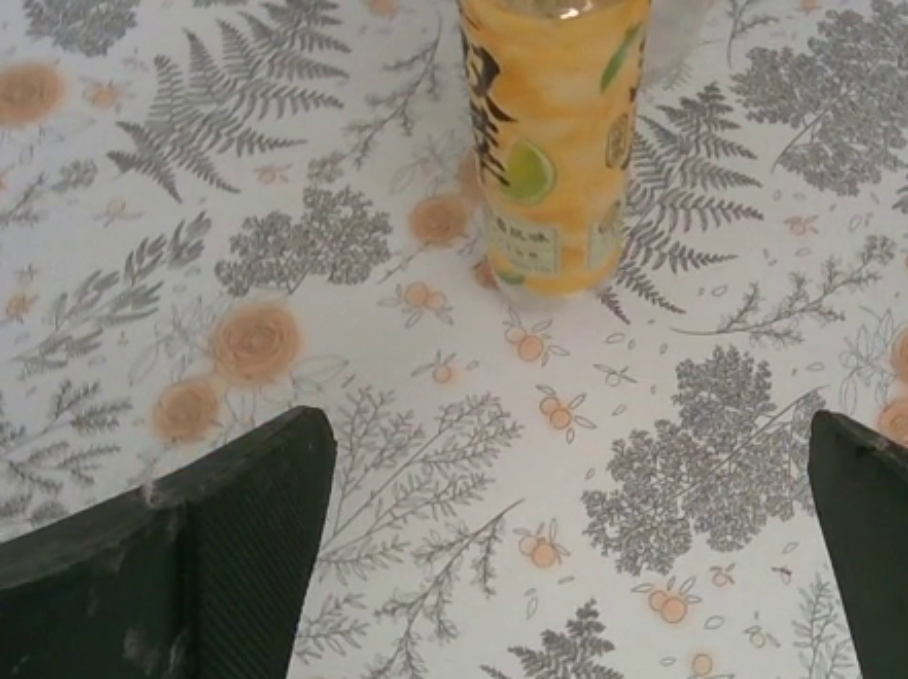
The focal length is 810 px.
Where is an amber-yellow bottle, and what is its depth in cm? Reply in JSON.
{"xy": [552, 27], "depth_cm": 23.6}
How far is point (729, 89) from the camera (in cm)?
45.5
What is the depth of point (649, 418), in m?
0.38
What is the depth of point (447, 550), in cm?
34.5
